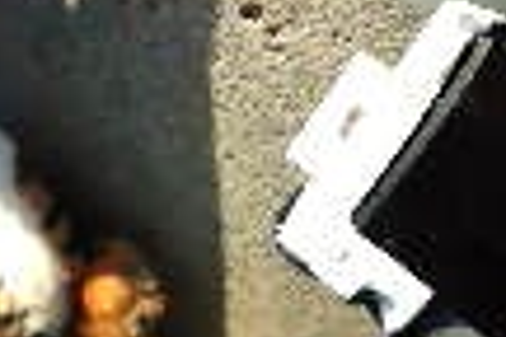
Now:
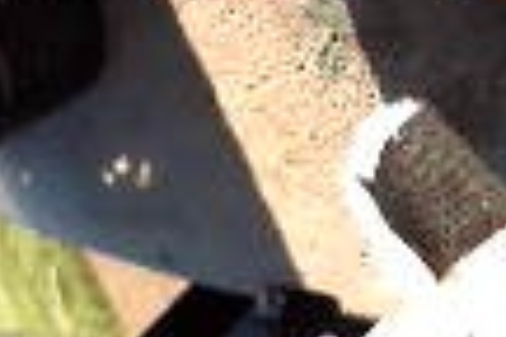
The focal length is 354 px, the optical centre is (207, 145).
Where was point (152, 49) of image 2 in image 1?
out of view
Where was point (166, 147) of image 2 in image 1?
out of view
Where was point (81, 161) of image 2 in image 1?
out of view
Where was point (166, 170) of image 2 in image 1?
out of view
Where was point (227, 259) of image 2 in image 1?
out of view
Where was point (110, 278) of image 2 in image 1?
out of view
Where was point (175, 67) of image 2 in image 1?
out of view
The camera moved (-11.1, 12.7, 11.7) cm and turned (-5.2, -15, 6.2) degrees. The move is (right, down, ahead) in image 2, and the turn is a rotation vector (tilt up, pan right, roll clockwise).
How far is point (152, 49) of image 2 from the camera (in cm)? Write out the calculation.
In image 1: out of view, so can't triangulate
Depth by eye ~ 15.3 cm
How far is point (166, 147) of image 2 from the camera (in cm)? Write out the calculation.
In image 1: out of view, so can't triangulate
Depth by eye ~ 17.6 cm
